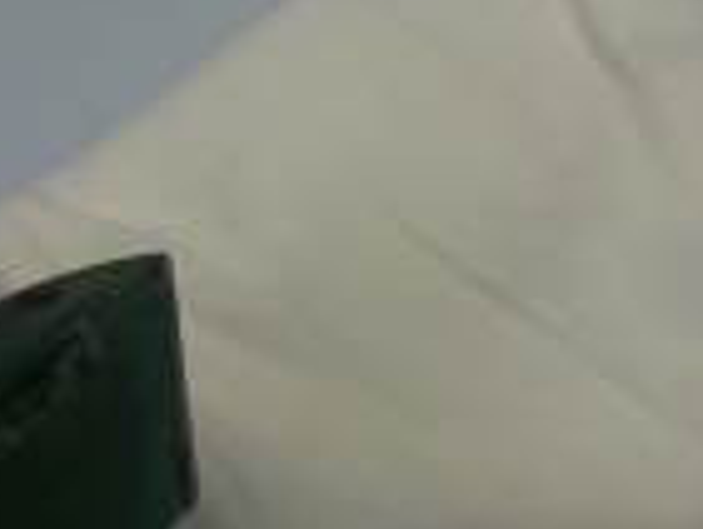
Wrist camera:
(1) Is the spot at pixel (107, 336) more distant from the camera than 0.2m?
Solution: No.
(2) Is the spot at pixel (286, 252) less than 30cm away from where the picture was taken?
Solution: Yes.
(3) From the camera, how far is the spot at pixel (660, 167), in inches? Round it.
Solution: About 7in.
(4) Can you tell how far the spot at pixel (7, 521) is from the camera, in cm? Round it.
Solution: About 7cm.
